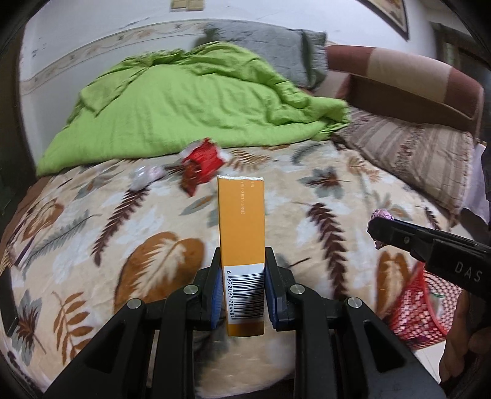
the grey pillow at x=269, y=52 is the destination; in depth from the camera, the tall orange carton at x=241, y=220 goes farther
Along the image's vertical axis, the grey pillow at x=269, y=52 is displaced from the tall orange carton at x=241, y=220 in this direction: up.
